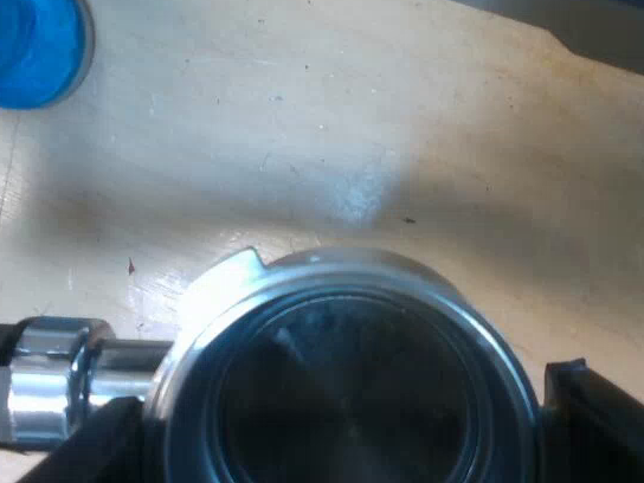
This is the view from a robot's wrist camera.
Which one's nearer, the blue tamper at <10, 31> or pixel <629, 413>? Pixel <629, 413>.
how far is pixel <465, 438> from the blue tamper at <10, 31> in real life 194 mm.
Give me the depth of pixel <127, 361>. 136 mm.
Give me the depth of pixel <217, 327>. 104 mm.
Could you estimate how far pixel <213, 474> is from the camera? 114 mm.
